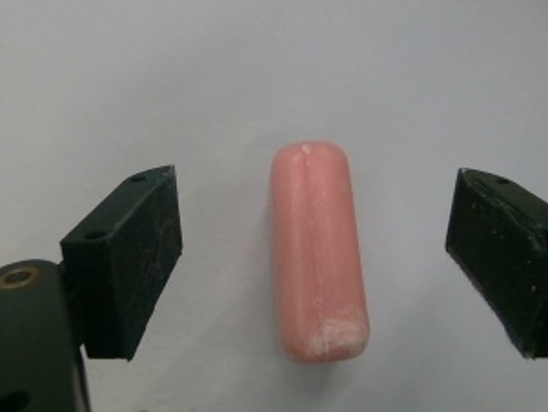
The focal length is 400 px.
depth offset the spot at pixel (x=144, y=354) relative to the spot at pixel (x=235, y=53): -0.05 m
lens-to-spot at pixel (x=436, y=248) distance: 0.19 m
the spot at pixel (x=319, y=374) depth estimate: 0.17 m
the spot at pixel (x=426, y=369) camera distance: 0.17 m
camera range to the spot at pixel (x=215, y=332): 0.17 m
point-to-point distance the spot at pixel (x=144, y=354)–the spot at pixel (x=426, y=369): 0.12 m
